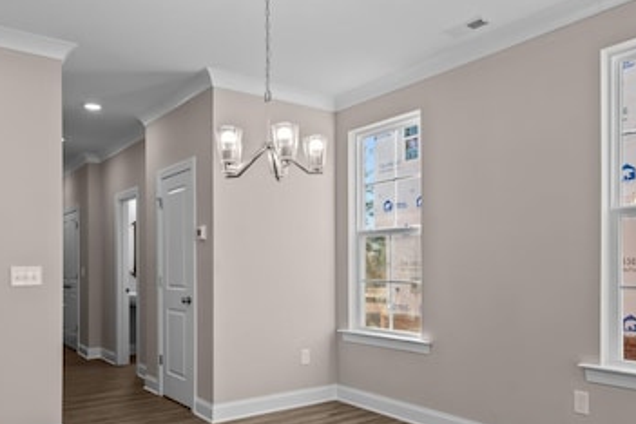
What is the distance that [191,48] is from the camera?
4048 millimetres

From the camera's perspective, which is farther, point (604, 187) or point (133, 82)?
point (133, 82)

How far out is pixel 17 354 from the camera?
3.67m

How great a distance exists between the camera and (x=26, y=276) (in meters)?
3.76

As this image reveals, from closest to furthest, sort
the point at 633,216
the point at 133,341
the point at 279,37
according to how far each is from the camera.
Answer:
1. the point at 633,216
2. the point at 279,37
3. the point at 133,341

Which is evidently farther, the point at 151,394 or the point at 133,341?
the point at 133,341

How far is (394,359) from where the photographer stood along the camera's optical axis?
432 centimetres

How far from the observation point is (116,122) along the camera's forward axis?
19.7ft

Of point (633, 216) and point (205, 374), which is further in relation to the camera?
point (205, 374)

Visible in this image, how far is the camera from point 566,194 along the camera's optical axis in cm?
322

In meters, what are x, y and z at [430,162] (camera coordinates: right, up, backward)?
(0.85, 0.36, -4.17)

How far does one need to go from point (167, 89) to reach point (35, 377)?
2535 millimetres

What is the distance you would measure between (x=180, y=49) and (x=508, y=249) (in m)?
2.62

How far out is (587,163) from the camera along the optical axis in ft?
10.3

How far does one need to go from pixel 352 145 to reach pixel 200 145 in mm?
1295

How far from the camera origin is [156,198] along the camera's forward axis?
5393 millimetres

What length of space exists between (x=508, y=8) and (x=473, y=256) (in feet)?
5.09

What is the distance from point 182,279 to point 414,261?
2.02 m

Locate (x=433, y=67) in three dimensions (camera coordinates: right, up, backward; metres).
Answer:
(0.87, 1.04, -4.18)

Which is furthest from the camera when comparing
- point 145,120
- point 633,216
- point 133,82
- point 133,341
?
point 133,341

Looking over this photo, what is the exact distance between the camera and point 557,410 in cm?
312

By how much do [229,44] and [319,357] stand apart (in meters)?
2.64

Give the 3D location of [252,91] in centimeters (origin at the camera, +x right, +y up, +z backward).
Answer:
(-51, 96, -469)
